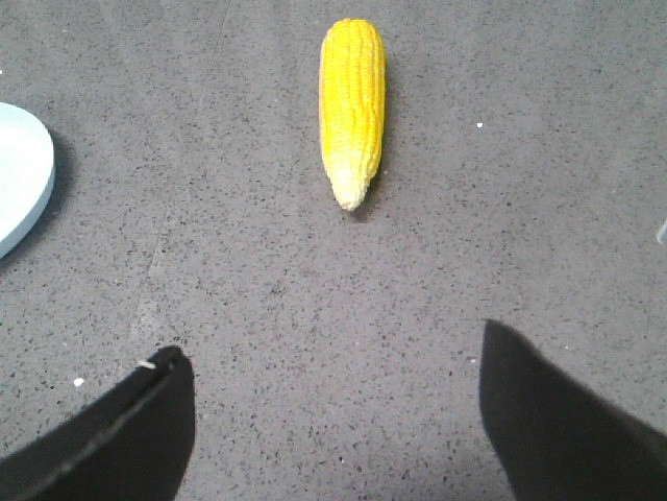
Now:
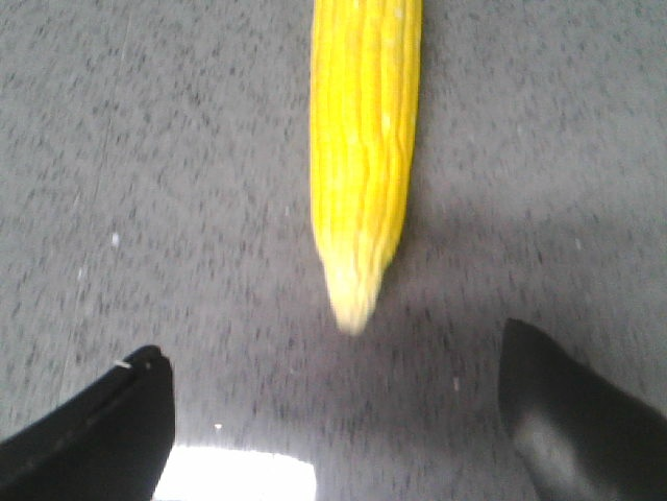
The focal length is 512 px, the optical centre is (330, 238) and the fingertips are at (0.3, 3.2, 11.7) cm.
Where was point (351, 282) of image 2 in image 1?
[348, 177]
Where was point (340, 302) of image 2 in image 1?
[341, 191]
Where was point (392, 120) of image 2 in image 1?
[369, 98]
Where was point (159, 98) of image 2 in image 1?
[223, 120]
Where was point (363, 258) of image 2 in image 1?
[354, 165]
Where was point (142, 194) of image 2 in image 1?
[210, 166]
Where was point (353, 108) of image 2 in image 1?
[345, 92]
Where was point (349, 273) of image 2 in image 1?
[346, 173]
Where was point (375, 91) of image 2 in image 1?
[358, 85]
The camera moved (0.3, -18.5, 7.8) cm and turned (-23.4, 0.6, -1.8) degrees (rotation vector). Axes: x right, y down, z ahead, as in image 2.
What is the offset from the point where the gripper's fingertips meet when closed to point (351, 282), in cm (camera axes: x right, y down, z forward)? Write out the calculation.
Match in image 1: (348, 177)
Lens distortion: small
Corrected for the turn = (348, 177) rotated by (23.4, -0.6, 1.8) degrees = (351, -59)
Shift in y = -59 − 282 = -341 px
Pixels from centre = -59 − 238 = -297 px
Depth = (focal length × move down − pixels from centre × move ahead) ÷ shift = (512 × (-18.5) − (-297) × 7.8) ÷ (-341) = (-9472 − (-2316.6)) ÷ (-341) = -7155.4 ÷ (-341) = 21.0 cm
Right of the camera = (x − centre x) × depth ÷ focal length = (351 − 330) × 21.0 ÷ 512 = 0.9 cm
Down from the camera = (y − centre y) × depth ÷ focal length = (282 − 238) × 21.0 ÷ 512 = 1.8 cm
Offset = (right, down, depth) − fingertips = (0.9, 1.8, 21.0) − (0.3, 3.2, 11.7) = (0.6, -1.4, 9.3) cm
Between the fingers? no
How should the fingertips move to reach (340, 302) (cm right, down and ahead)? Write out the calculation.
Match in image 1: (341, 191)
Lens distortion: small
Corrected for the turn = (341, 191) rotated by (23.4, -0.6, 1.8) degrees = (342, -41)
Shift in y = -41 − 302 = -343 px
Pixels from centre = -41 − 238 = -279 px
Depth = (focal length × move down − pixels from centre × move ahead) ÷ shift = (512 × (-18.5) − (-279) × 7.8) ÷ (-343) = (-9472 − (-2176.2)) ÷ (-343) = -7295.8 ÷ (-343) = 21.3 cm
Right of the camera = (x − centre x) × depth ÷ focal length = (340 − 330) × 21.3 ÷ 512 = 0.4 cm
Down from the camera = (y − centre y) × depth ÷ focal length = (302 − 238) × 21.3 ÷ 512 = 2.7 cm
Offset = (right, down, depth) − fingertips = (0.4, 2.7, 21.3) − (0.3, 3.2, 11.7) = (0.1, -0.5, 9.6) cm
Between the fingers? no
